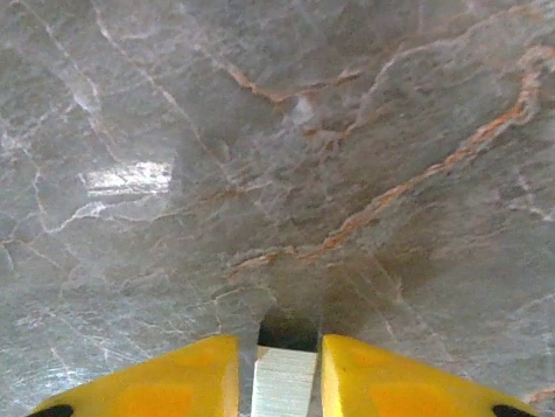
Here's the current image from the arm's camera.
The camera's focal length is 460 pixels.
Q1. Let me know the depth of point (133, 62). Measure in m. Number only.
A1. 0.069

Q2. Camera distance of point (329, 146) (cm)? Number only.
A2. 7.4

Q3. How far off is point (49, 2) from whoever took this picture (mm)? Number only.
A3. 65

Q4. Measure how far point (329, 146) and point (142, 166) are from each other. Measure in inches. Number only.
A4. 1.3

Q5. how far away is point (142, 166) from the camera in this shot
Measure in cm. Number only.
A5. 7.9

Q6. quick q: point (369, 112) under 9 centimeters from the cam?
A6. Yes.

